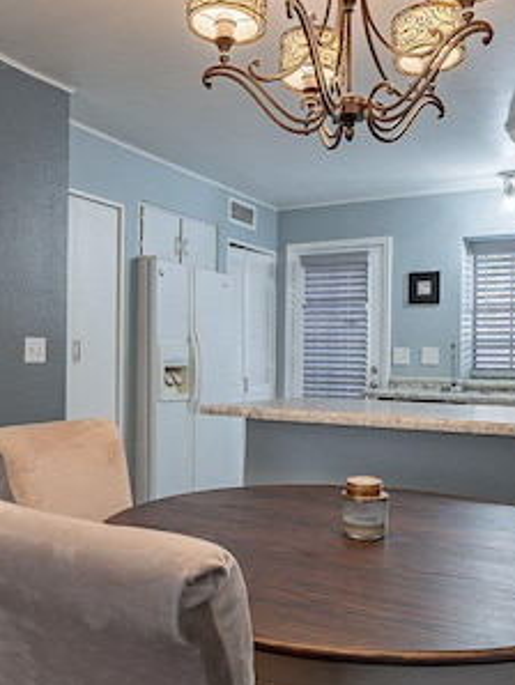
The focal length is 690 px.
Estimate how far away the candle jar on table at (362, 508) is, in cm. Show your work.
Endpoints: (364, 475), (364, 542)
True span ≈ 14.7 cm
Span in pixels = 542 - 475 = 67 px
Depth = focal length · true span / span in pixels = 690 · 14.7 / 67 = 151.4 cm
